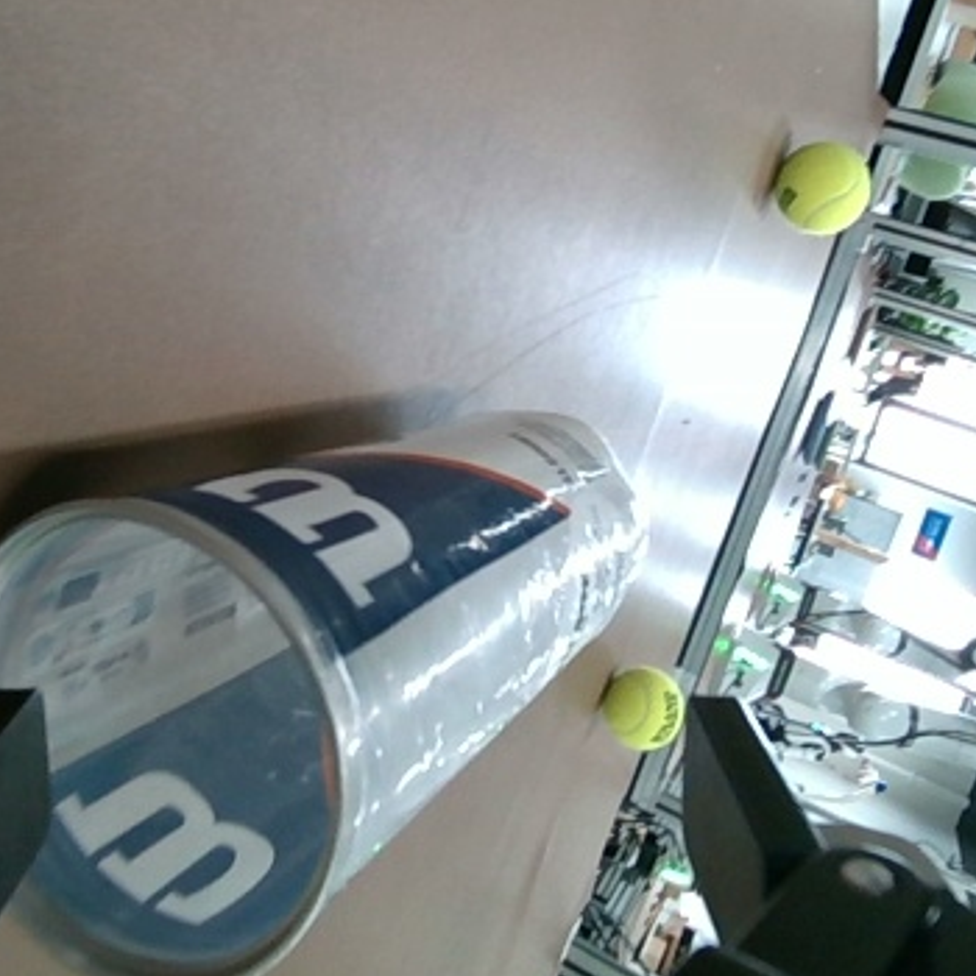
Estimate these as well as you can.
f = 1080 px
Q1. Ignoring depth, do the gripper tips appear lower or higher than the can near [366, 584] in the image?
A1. The gripper tips are lower in the image.

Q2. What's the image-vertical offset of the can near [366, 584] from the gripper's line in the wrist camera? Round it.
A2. It's 2 cm up.

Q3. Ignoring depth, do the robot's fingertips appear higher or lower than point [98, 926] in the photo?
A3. In the photo, the robot's fingertips appear higher than point [98, 926].

